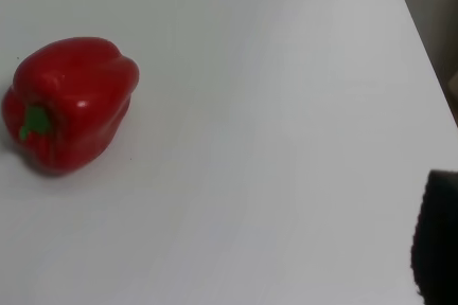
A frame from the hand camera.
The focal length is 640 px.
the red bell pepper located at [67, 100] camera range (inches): 14
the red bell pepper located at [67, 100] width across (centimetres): 7
